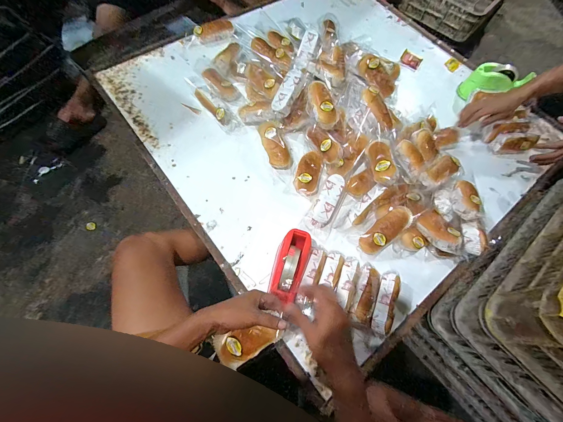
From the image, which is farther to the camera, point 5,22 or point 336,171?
point 5,22

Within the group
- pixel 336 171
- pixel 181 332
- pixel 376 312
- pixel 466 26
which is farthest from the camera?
pixel 466 26

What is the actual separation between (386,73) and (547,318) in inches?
29.47

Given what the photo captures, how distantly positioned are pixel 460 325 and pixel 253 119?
75.2cm

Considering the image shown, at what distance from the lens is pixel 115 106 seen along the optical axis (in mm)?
797

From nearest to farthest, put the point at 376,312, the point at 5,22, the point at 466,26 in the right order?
the point at 376,312, the point at 5,22, the point at 466,26

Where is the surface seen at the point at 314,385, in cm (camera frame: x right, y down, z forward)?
(7.2, 38.0, 55.0)

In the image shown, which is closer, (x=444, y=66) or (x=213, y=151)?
(x=213, y=151)

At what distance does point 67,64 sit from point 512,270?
169.6 cm

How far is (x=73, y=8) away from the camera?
1.283m

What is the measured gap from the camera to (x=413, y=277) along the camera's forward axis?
652 millimetres

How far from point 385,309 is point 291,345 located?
227mm

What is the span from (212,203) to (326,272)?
1.182 feet

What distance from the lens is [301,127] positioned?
80.1 cm

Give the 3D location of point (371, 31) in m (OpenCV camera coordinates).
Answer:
(0.383, -0.761, 1.072)

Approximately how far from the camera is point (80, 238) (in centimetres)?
94.0

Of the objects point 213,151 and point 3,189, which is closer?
point 213,151

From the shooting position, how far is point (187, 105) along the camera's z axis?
0.818m

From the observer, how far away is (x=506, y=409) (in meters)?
0.607

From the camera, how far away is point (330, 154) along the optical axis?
69.7 centimetres

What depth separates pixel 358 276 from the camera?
60.7 centimetres

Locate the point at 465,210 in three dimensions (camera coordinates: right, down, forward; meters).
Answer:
(0.429, -0.002, 0.591)

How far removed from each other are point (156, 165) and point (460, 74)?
118.3cm
